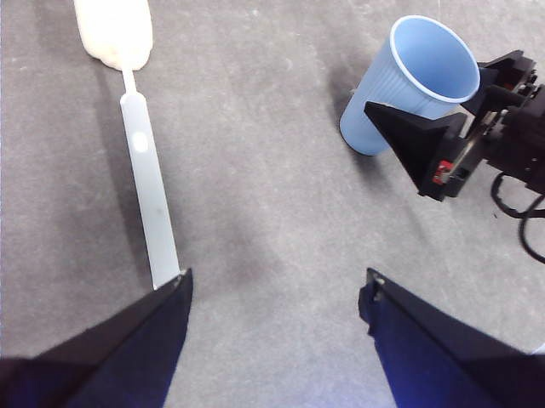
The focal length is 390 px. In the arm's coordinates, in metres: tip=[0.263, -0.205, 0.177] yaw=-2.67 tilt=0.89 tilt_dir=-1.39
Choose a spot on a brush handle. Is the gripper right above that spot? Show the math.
Brush handle: pixel (162, 254)
Spot straight below the gripper: (200, 356)
Gap right in the picture ~ -0.035 m
Gap up in the picture ~ 0.063 m
Picture right, in the arm's axes = (cos(yaw), sin(yaw)) = (cos(-2.67), sin(-2.67)) = (-0.891, -0.454)
Picture up, in the arm's axes = (-sin(yaw), cos(yaw)) = (0.454, -0.891)
Move = gap right * picture right + gap up * picture up = -0.035 * (-0.891, -0.454) + 0.063 * (0.454, -0.891) = (0.060, -0.040) m
Goal = tip + move = (0.263, -0.205) + (0.060, -0.040) = (0.323, -0.245) m
Distance to move = sqrt(0.060**2 + (-0.040)**2) = 0.072 m
Lined up (within 0.02 m)? 0.072 >= 0.02, so no
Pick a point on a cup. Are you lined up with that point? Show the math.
Cup: pixel (422, 72)
Spot straight below the gripper: (200, 356)
Gap right in the picture ~ 0.161 m
Gap up in the picture ~ 0.231 m
Picture right, in the arm's axes = (cos(yaw), sin(yaw)) = (cos(-2.67), sin(-2.67)) = (-0.891, -0.454)
Picture up, in the arm's axes = (-sin(yaw), cos(yaw)) = (0.454, -0.891)
Move = gap right * picture right + gap up * picture up = 0.161 * (-0.891, -0.454) + 0.231 * (0.454, -0.891) = (-0.039, -0.279) m
Goal = tip + move = (0.263, -0.205) + (-0.039, -0.279) = (0.224, -0.484) m
Distance to move = sqrt((-0.039)**2 + (-0.279)**2) = 0.282 m
Lined up (within 0.02 m)? 0.282 >= 0.02, so no
